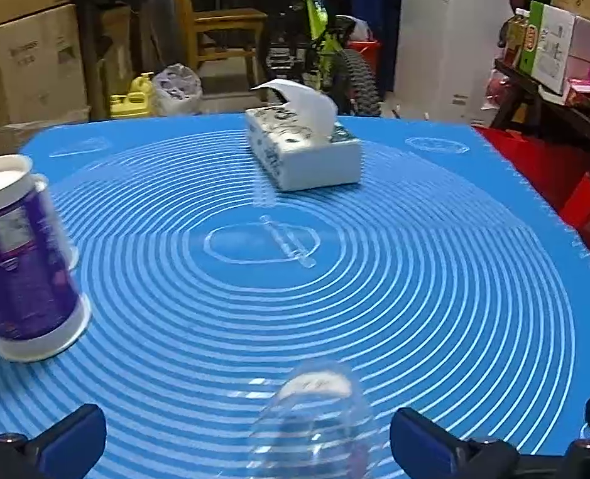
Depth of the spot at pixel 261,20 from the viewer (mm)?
2014 millimetres

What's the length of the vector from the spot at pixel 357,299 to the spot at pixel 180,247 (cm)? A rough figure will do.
16 centimetres

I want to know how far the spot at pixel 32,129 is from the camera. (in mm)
1011 millimetres

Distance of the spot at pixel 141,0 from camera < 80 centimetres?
no

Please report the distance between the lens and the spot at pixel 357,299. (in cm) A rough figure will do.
35 centimetres

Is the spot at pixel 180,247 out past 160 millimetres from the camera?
yes

